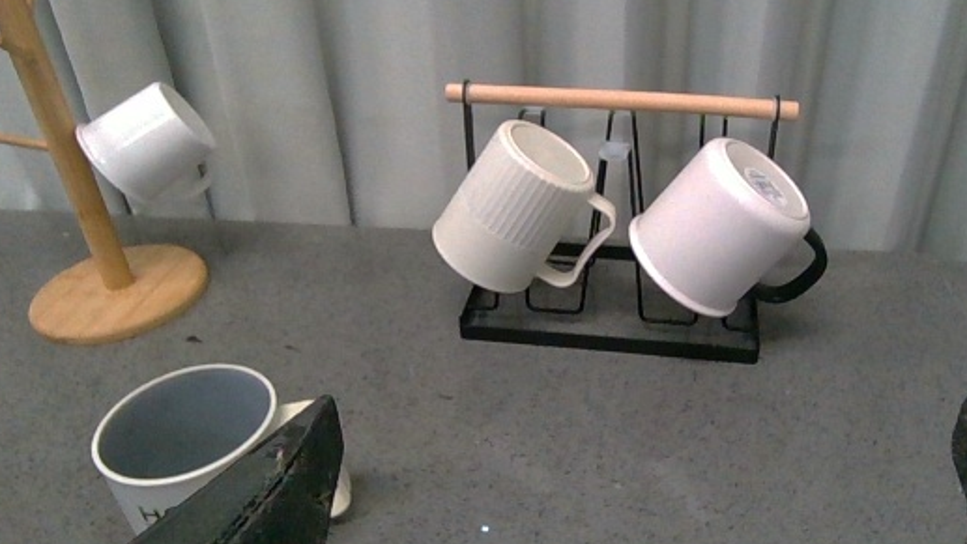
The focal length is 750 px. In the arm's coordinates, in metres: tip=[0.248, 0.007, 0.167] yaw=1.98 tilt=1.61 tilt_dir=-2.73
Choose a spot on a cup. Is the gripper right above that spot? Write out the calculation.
Cup: pixel (189, 434)
Going straight down, the gripper lands: below the picture
Error right in the picture ≈ -0.216 m
Error up in the picture ≈ 0.220 m
Picture right, in the arm's axes = (cos(yaw), sin(yaw)) = (cos(1.98), sin(1.98)) = (-0.398, 0.917)
Picture up, in the arm's axes = (-sin(yaw), cos(yaw)) = (-0.917, -0.398)
Move = error right × picture right + error up × picture up = -0.216 × (-0.398, 0.917) + 0.220 × (-0.917, -0.398) = (-0.116, -0.286) m
Goal = tip + move = (0.248, 0.007) + (-0.116, -0.286) = (0.132, -0.279) m
Distance to move = √((-0.116)² + (-0.286)²) = 0.309 m
Lined up (within 0.02 m)? 0.309 ≥ 0.02, so no
